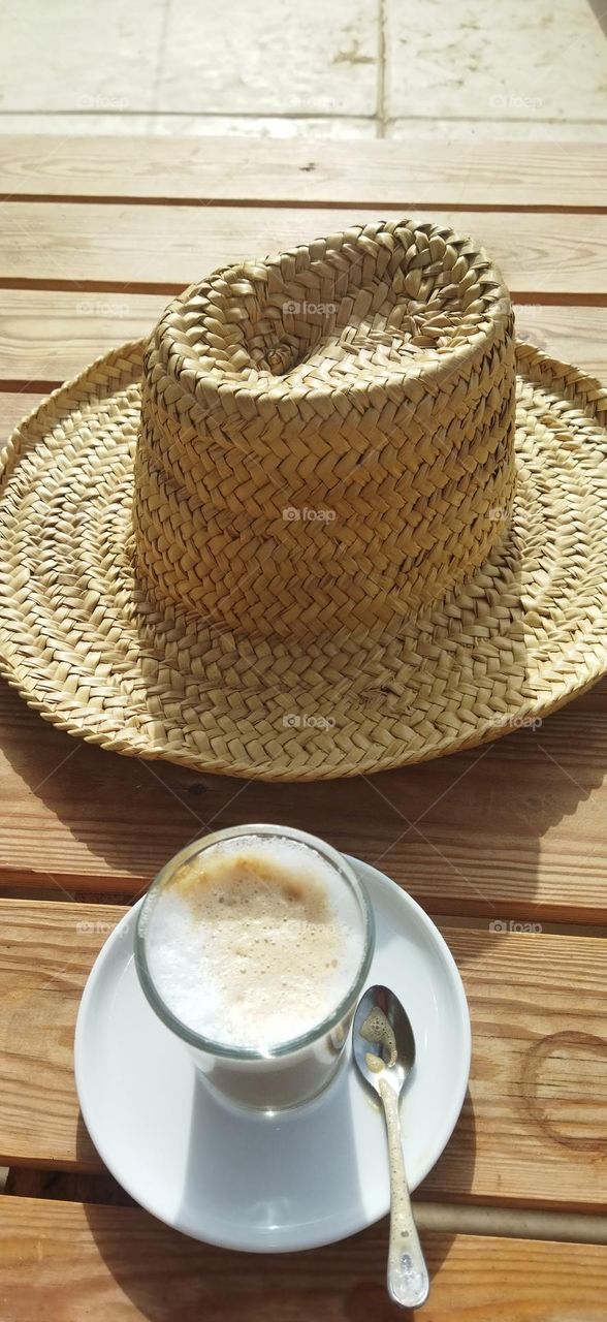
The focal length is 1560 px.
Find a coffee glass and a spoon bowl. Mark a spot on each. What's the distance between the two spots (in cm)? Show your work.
Coffee glass: at (294, 1053), depth: about 50.6 cm
Spoon bowl: at (382, 1046), depth: about 55.3 cm
Gap across the image: about 3.2 cm
Depth gap = 55.3 - 50.6 = 4.7 cm
Distance = sqrt(gap across the image^2 + depth gap^2) = sqrt(3.2^2 + 4.7^2) = 5.7 cm
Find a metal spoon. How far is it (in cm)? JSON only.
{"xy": [389, 1084], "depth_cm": 54.4}
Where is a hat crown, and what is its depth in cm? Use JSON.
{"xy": [328, 431], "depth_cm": 61.4}
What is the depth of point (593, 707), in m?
0.693
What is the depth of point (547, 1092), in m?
0.566
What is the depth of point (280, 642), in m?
0.683
